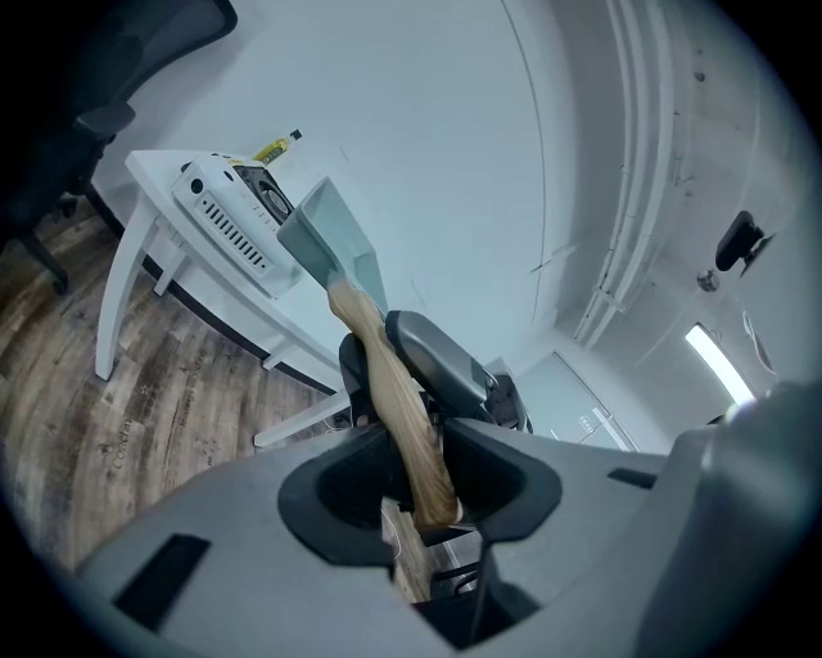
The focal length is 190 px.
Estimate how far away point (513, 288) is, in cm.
158.2
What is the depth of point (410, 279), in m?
1.161
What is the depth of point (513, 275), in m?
1.473
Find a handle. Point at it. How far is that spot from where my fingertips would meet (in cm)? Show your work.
Where the fingertips would meet: at (426, 418), depth: about 11.0 cm
Handle: at (392, 400), depth: about 9.7 cm
Ahead = object depth - fingertip depth = 9.7 - 11.0 = -1.3 cm
Right of the fingertips: about -1.9 cm
Down from the fingertips: about -1.7 cm
Distance = sqrt(ahead^2 + right^2 + down^2) = sqrt((-1.3)^2 + (-1.9)^2 + (-1.7)^2) = 2.9 cm
